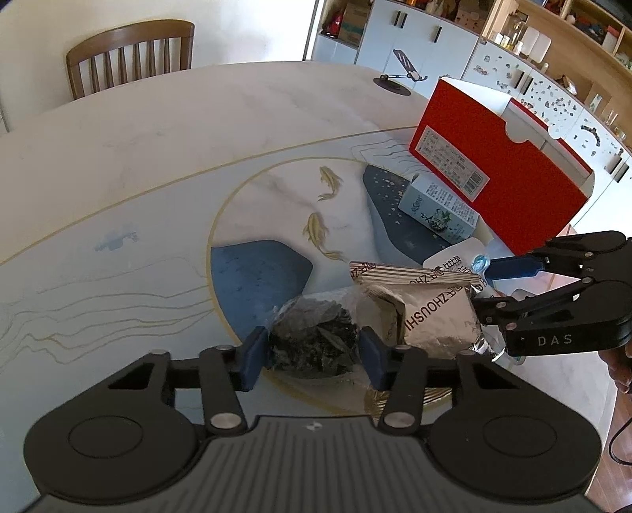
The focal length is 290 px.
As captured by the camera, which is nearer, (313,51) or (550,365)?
(550,365)

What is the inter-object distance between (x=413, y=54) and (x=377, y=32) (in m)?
0.39

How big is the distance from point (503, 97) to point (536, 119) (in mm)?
73

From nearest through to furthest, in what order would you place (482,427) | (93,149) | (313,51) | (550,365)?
(482,427), (550,365), (93,149), (313,51)

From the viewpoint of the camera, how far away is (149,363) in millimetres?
82

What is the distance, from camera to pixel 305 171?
0.27 m

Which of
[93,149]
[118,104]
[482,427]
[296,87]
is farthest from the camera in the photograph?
[296,87]

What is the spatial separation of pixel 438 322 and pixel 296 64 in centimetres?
52.7

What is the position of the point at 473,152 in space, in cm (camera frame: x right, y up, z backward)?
(17.1, 11.9, -26.6)

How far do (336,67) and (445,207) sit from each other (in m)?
0.45

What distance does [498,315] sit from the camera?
0.15 meters

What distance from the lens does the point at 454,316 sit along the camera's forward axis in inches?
5.81

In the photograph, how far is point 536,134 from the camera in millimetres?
372

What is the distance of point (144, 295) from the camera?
16.5 cm

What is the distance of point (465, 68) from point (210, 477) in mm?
2226

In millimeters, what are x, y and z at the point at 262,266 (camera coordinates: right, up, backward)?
(-33, -1, -196)

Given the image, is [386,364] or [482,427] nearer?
[482,427]

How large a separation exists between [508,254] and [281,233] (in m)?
0.23

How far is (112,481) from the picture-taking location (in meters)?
0.03

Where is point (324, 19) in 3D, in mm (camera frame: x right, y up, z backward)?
(112, 2311, -2093)

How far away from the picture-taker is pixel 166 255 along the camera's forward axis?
0.18 meters

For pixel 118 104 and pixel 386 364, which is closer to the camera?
pixel 386 364

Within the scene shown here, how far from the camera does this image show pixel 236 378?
9.3cm
